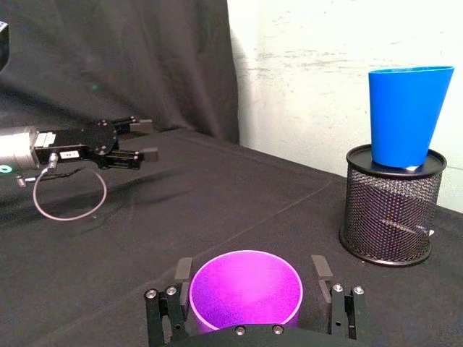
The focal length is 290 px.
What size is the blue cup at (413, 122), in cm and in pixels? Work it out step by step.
Real size ≈ 8.4 cm
Endpoints: (411, 68), (415, 165)
Size in the image = √((415 - 411)² + (165 - 68)²) = 97 px
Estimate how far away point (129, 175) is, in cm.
57.1
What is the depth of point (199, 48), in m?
0.80
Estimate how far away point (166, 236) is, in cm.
35.8
